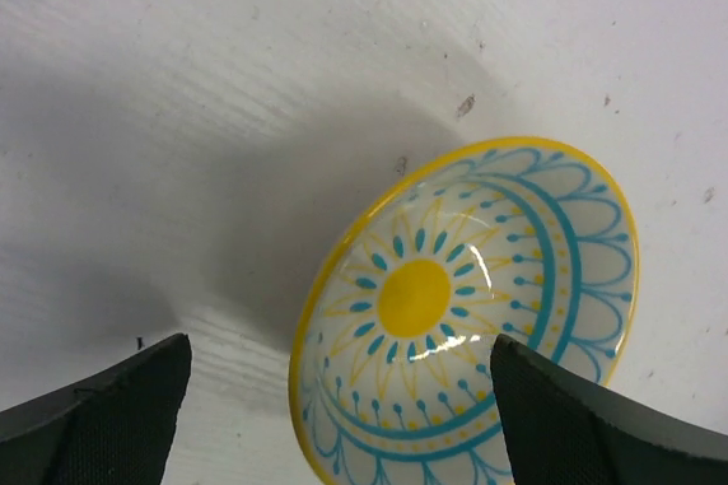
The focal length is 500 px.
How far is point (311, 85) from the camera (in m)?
0.150
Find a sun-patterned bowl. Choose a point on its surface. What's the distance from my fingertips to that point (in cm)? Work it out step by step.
Where the fingertips would meet: at (334, 370), depth: about 14.8 cm
Sun-patterned bowl: at (508, 236), depth: about 17.1 cm
Ahead = object depth - fingertip depth = 17.1 - 14.8 = 2.3 cm
Right of the fingertips: about 5.9 cm
Down from the fingertips: about -4.2 cm
Total distance = sqrt(ahead^2 + right^2 + down^2) = sqrt(2.3^2 + 5.9^2 + (-4.2)^2) = 7.6 cm
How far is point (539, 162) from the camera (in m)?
0.128
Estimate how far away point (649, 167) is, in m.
0.227
